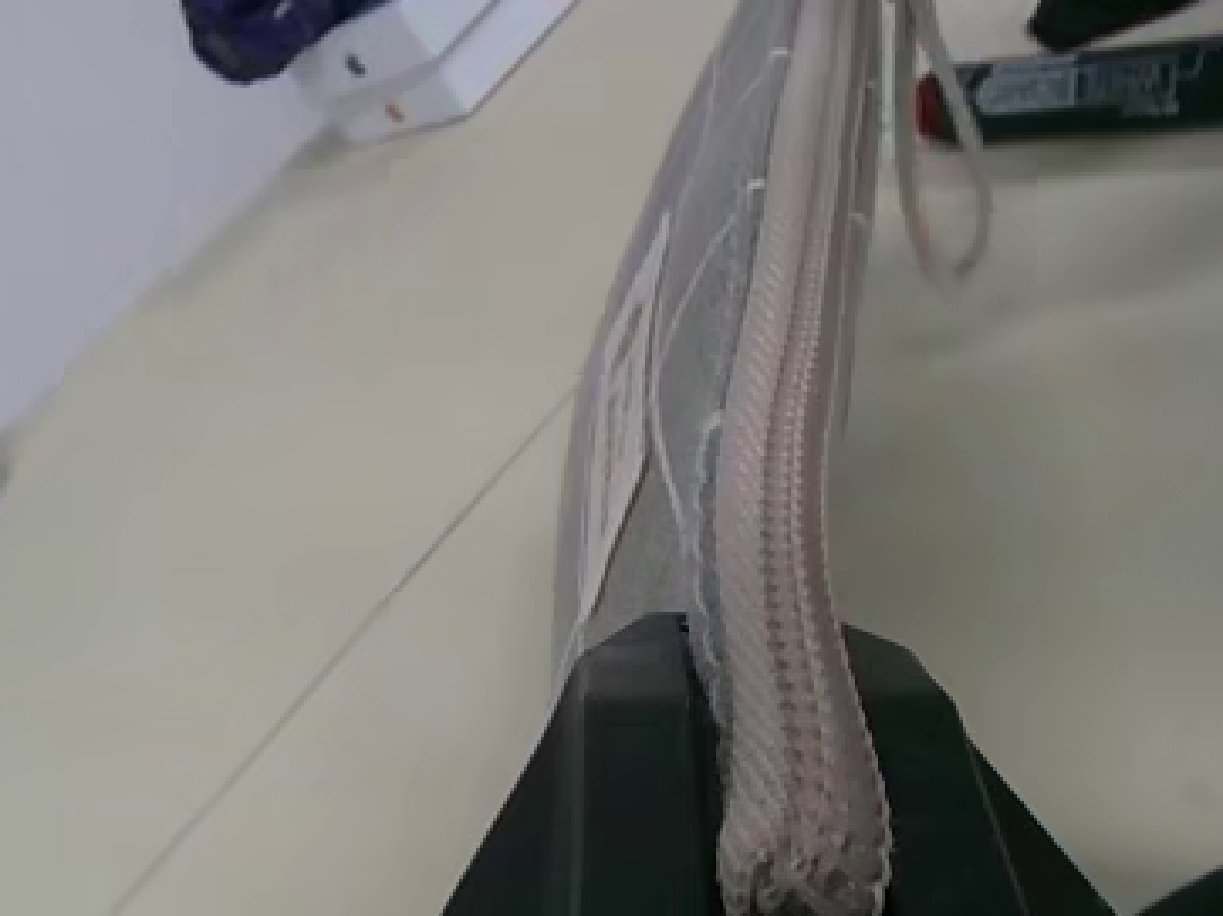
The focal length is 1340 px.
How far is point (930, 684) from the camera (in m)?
0.076
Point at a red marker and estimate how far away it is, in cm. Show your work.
Location: (1194, 79)
Endpoints: (1204, 39), (1212, 130)
Size in the image = √((1212 - 1204)² + (130 - 39)²) = 91 px
True size ≈ 1.8 cm
Depth = focal length × true size / size in the image = 1340 × 1.8 / 91 = 26.5 cm
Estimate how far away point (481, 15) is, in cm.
55.4
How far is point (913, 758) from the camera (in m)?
0.070
